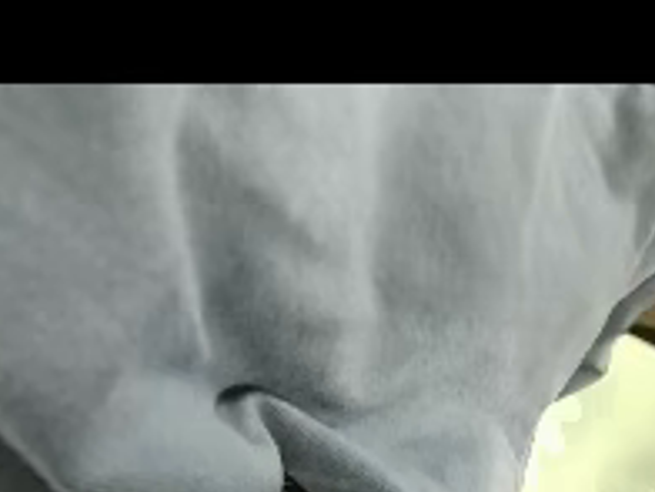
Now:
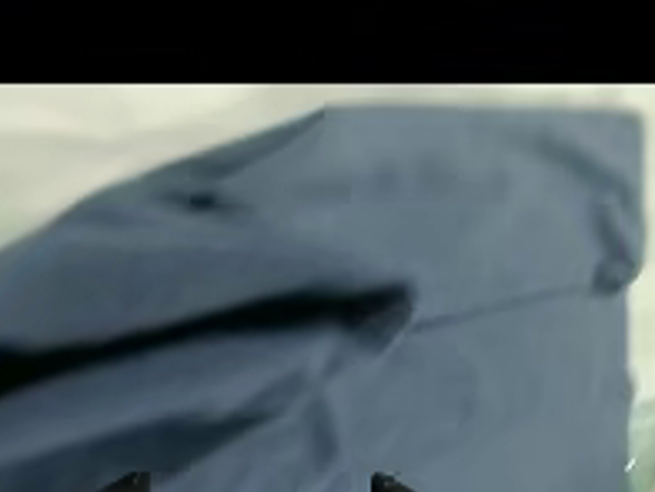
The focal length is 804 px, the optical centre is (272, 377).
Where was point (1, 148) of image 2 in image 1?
out of view
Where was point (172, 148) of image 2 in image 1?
out of view
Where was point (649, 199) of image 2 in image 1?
out of view
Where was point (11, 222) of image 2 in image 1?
out of view
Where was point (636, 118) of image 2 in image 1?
out of view
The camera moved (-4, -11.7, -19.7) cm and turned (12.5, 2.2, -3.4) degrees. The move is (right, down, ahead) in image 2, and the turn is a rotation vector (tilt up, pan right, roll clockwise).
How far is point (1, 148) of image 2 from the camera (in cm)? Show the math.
Match in image 1: out of view, so can't triangulate
Estimated depth ≈ 27.6 cm
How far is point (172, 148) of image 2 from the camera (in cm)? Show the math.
Match in image 1: out of view, so can't triangulate
Estimated depth ≈ 32.2 cm
